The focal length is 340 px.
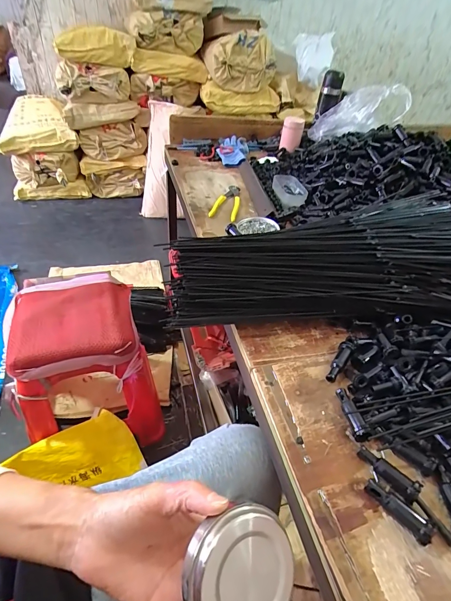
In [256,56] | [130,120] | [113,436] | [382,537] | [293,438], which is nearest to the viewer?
[382,537]

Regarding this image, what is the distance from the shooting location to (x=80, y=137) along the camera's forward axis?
1.93m

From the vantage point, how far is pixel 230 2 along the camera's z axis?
223.8 centimetres

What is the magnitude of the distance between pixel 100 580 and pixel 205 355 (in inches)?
31.42

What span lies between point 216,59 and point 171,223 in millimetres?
1140

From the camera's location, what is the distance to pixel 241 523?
0.22 meters

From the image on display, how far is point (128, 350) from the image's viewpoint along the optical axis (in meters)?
0.82

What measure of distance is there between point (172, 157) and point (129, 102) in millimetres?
1265

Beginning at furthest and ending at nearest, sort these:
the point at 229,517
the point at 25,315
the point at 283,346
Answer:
the point at 25,315, the point at 283,346, the point at 229,517

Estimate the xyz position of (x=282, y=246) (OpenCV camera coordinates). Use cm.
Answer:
(8.8, -8.3, 51.4)

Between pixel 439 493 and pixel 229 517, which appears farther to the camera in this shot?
pixel 439 493

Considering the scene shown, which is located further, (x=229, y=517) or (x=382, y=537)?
(x=382, y=537)

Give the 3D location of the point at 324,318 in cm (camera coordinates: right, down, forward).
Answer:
(15.7, 2.8, 53.4)

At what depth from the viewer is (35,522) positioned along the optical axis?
0.27 metres

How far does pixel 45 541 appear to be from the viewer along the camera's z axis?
0.870 feet

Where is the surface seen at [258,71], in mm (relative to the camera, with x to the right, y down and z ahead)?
(181, -1254, 1839)

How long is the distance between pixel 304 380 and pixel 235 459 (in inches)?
5.34

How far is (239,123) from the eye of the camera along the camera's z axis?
1079mm

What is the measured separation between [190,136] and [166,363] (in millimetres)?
820

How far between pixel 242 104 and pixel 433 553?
209.6 centimetres

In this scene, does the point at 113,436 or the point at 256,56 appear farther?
the point at 256,56

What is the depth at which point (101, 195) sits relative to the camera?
85.97 inches

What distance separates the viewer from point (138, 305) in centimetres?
135.8
